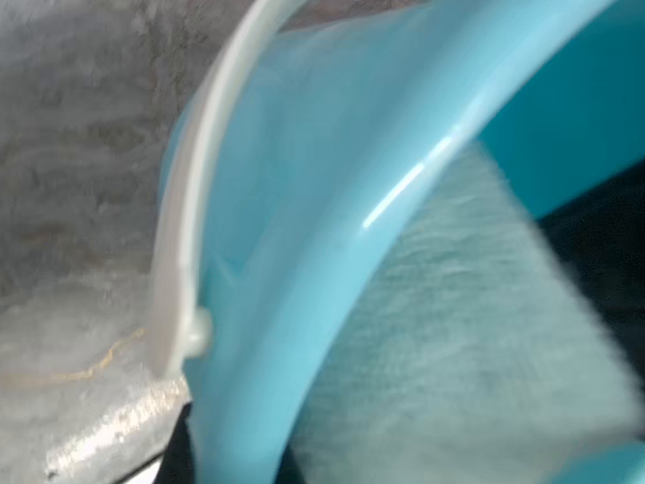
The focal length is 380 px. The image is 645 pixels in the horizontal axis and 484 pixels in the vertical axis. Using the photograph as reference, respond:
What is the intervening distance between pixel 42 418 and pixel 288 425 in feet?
0.780

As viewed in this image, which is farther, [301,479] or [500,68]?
[301,479]

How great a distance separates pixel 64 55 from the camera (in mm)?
223

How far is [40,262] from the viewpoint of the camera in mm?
216

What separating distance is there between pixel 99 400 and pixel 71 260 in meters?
0.087

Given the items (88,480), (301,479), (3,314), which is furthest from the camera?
(88,480)

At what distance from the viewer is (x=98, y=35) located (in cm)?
23.3

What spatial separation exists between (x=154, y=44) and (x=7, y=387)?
23.6 centimetres

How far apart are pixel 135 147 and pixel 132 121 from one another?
1.8 cm

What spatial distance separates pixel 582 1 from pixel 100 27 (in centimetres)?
28.1

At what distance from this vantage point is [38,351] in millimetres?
216

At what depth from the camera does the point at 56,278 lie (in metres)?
0.221

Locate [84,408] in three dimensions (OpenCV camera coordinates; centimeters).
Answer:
(-15.3, 10.1, 22.7)

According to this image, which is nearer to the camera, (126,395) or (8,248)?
(8,248)

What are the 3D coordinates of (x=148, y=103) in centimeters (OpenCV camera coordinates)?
(-12.4, -9.3, 25.0)

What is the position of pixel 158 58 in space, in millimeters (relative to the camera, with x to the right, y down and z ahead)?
(-119, -126, 253)

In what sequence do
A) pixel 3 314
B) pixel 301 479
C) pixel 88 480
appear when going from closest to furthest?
1. pixel 301 479
2. pixel 3 314
3. pixel 88 480

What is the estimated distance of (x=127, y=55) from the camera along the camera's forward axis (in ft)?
0.798

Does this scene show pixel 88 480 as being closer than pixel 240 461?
No

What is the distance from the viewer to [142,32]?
0.815 ft

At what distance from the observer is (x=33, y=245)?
0.214m

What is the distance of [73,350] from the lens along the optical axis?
0.738 ft

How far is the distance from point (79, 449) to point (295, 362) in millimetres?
245
